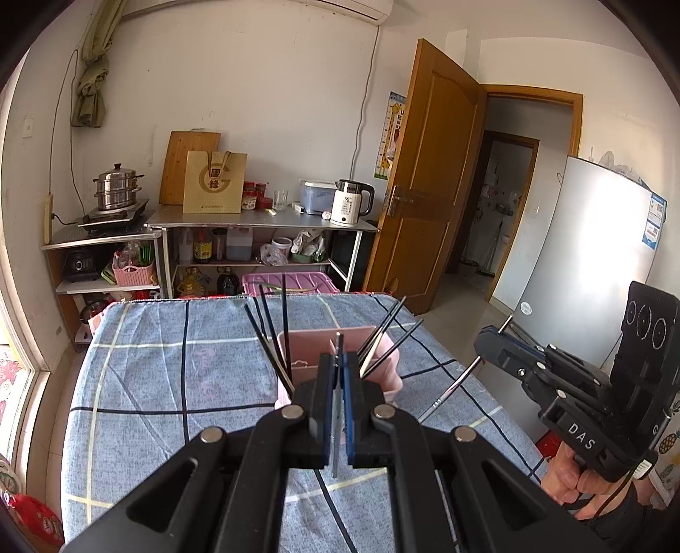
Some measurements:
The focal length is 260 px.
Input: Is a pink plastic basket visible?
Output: Yes.
